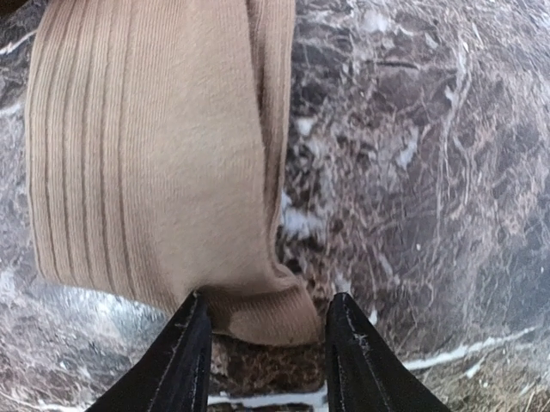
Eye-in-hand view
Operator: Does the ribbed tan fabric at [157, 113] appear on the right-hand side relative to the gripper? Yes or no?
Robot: No
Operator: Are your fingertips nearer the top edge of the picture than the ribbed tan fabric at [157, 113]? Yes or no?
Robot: No
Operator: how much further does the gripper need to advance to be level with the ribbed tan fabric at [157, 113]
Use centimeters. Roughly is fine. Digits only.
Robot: 4
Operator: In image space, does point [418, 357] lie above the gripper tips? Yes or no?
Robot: No
